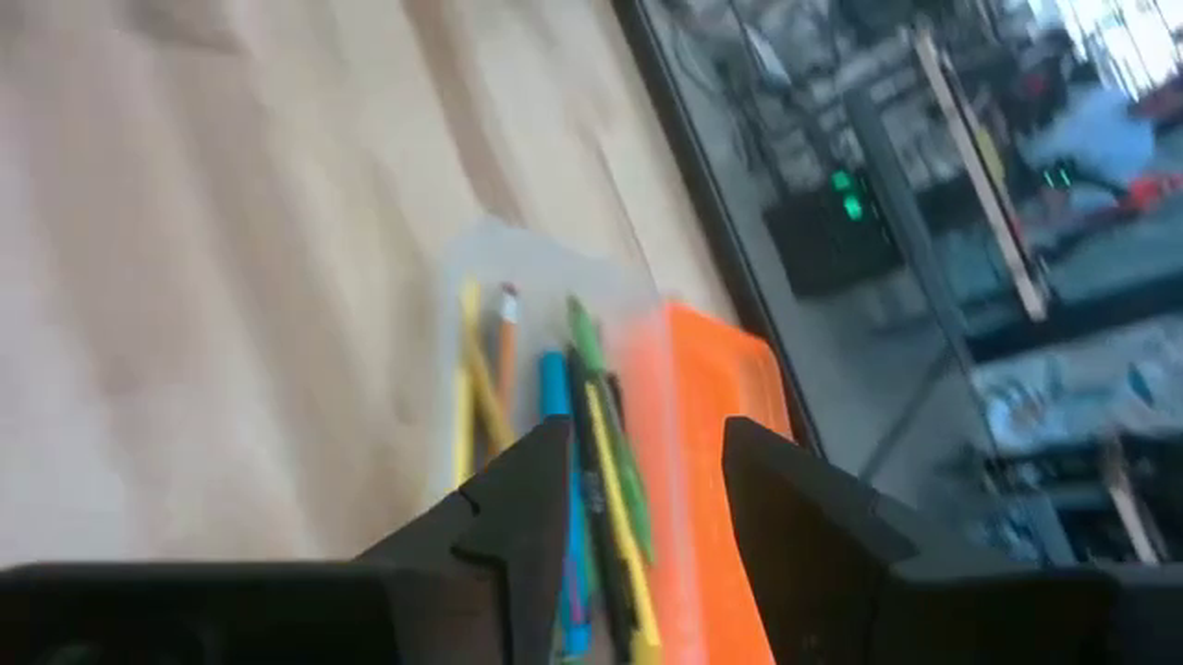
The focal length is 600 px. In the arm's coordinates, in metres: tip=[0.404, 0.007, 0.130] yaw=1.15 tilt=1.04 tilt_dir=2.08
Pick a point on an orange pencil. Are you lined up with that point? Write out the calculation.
Orange pencil: at (507, 338)
Spot straight below the gripper: (313, 510)
Offset right in the picture ~ 0.072 m
Offset up in the picture ~ 0.085 m
Picture right, in the arm's axes = (cos(yaw), sin(yaw)) = (cos(1.15), sin(1.15)) = (0.408, 0.913)
Picture up, in the arm's axes = (-sin(yaw), cos(yaw)) = (-0.913, 0.408)
Move = offset right * picture right + offset up * picture up = 0.072 * (0.408, 0.913) + 0.085 * (-0.913, 0.408) = (-0.048, 0.100) m
Goal = tip + move = (0.404, 0.007) + (-0.048, 0.100) = (0.356, 0.107) m
Length of the move = sqrt((-0.048)**2 + 0.100**2) = 0.111 m
Lined up (within 0.02 m)? 0.111 >= 0.02, so no
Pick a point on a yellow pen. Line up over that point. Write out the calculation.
Yellow pen: at (647, 638)
Spot straight below the gripper: (313, 510)
Offset right in the picture ~ 0.140 m
Offset up in the picture ~ -0.044 m
Picture right, in the arm's axes = (cos(yaw), sin(yaw)) = (cos(1.15), sin(1.15)) = (0.408, 0.913)
Picture up, in the arm's axes = (-sin(yaw), cos(yaw)) = (-0.913, 0.408)
Move = offset right * picture right + offset up * picture up = 0.140 * (0.408, 0.913) + (-0.044) * (-0.913, 0.408) = (0.097, 0.110) m
Goal = tip + move = (0.404, 0.007) + (0.097, 0.110) = (0.501, 0.117) m
Length of the move = sqrt(0.097**2 + 0.110**2) = 0.147 m
Lined up to begin with (within 0.02 m)? 0.147 >= 0.02, so no
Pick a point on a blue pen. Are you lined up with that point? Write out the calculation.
Blue pen: at (551, 366)
Spot straight below the gripper: (313, 510)
Offset right in the picture ~ 0.094 m
Offset up in the picture ~ 0.075 m
Picture right, in the arm's axes = (cos(yaw), sin(yaw)) = (cos(1.15), sin(1.15)) = (0.408, 0.913)
Picture up, in the arm's axes = (-sin(yaw), cos(yaw)) = (-0.913, 0.408)
Move = offset right * picture right + offset up * picture up = 0.094 * (0.408, 0.913) + 0.075 * (-0.913, 0.408) = (-0.030, 0.116) m
Goal = tip + move = (0.404, 0.007) + (-0.030, 0.116) = (0.374, 0.123) m
Length of the move = sqrt((-0.030)**2 + 0.116**2) = 0.120 m
Lined up (within 0.02 m)? 0.120 >= 0.02, so no
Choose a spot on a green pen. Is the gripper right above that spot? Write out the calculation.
Green pen: at (588, 350)
Spot straight below the gripper: (313, 510)
Offset right in the picture ~ 0.118 m
Offset up in the picture ~ 0.090 m
Picture right, in the arm's axes = (cos(yaw), sin(yaw)) = (cos(1.15), sin(1.15)) = (0.408, 0.913)
Picture up, in the arm's axes = (-sin(yaw), cos(yaw)) = (-0.913, 0.408)
Move = offset right * picture right + offset up * picture up = 0.118 * (0.408, 0.913) + 0.090 * (-0.913, 0.408) = (-0.034, 0.144) m
Goal = tip + move = (0.404, 0.007) + (-0.034, 0.144) = (0.370, 0.151) m
Length of the move = sqrt((-0.034)**2 + 0.144**2) = 0.148 m
Lined up (within 0.02 m)? 0.148 >= 0.02, so no
